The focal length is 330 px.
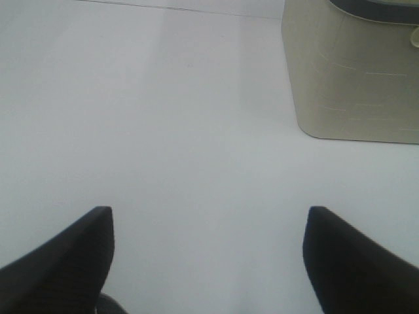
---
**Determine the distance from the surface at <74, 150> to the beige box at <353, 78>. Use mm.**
359 millimetres

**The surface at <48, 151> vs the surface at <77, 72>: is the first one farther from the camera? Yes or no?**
no

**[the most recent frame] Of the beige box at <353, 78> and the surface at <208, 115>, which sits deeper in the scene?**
the surface at <208, 115>

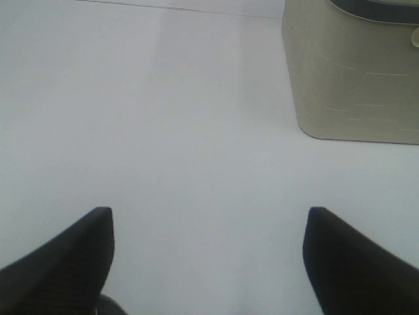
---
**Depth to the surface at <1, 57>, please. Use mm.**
556 millimetres

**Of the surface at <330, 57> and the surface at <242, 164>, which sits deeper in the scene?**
the surface at <242, 164>

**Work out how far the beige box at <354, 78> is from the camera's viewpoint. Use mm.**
377 millimetres

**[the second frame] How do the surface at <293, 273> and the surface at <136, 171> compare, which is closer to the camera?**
the surface at <293, 273>

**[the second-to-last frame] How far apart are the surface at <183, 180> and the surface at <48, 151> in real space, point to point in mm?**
184 millimetres

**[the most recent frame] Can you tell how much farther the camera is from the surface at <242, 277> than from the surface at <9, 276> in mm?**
267 millimetres

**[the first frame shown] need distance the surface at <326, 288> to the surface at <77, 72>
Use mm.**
530 millimetres

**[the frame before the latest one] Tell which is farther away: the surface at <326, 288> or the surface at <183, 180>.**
the surface at <183, 180>

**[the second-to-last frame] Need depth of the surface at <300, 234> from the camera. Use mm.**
372 millimetres

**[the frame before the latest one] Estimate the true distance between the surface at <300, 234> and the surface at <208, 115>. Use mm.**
213 millimetres

